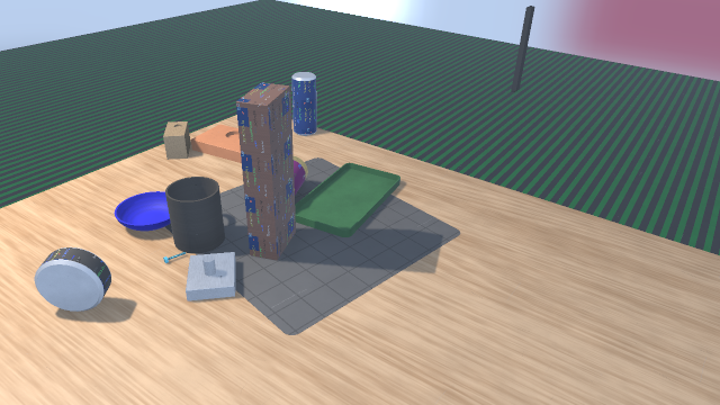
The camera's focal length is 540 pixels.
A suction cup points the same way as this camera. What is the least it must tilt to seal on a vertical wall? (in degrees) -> roughly 31 degrees
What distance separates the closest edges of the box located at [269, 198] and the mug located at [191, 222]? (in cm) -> roughly 6 cm
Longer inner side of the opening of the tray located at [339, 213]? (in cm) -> roughly 22 cm
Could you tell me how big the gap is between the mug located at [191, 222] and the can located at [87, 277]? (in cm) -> roughly 12 cm
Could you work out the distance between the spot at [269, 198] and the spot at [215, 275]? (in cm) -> roughly 13 cm
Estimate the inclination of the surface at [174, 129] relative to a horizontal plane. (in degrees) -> roughly 1 degree
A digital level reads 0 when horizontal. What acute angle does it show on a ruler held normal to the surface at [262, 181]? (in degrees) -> roughly 0 degrees
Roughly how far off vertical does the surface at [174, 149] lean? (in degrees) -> roughly 0 degrees
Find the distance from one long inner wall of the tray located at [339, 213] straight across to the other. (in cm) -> roughly 12 cm
